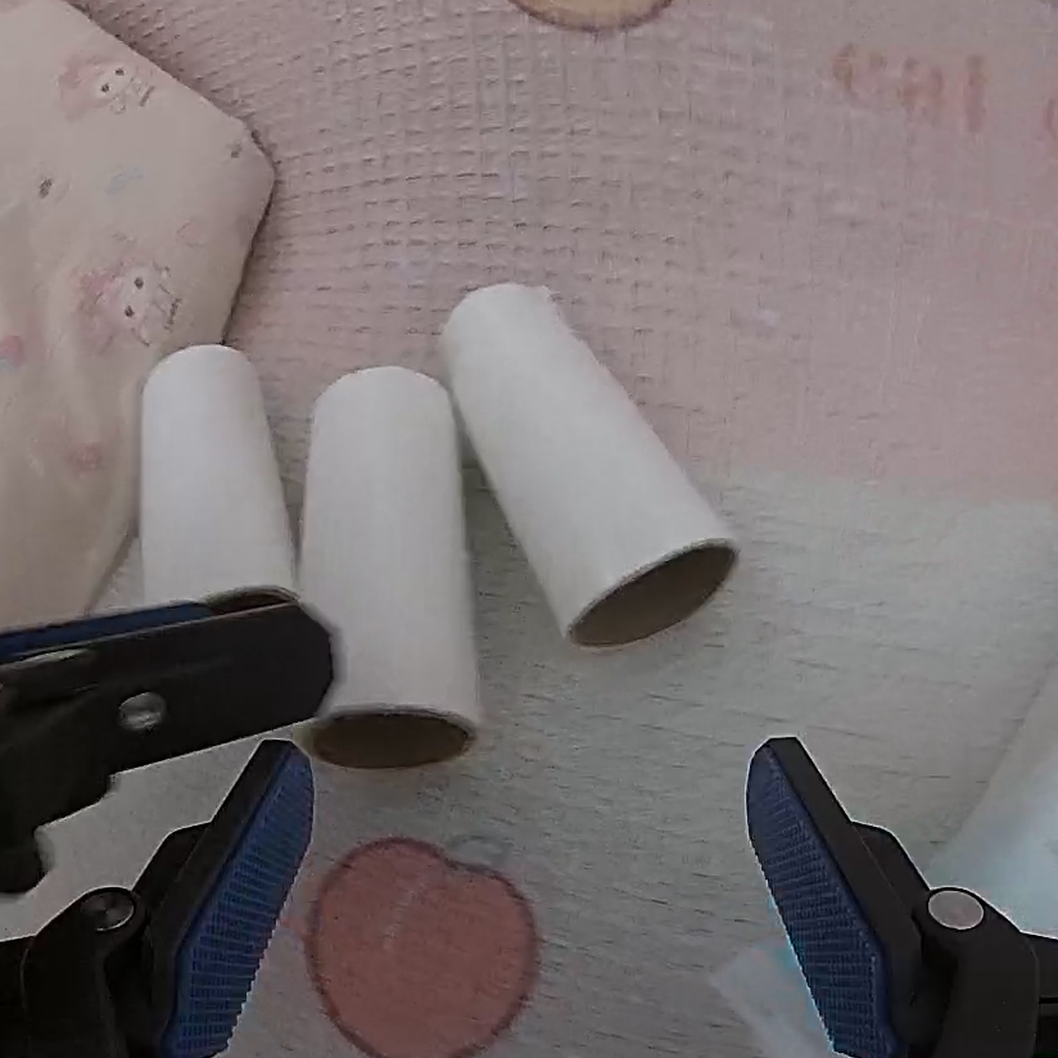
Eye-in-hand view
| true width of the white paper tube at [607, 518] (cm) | 4.0 |
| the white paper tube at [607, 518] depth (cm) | 17.2 |
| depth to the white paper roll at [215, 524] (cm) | 18.9 |
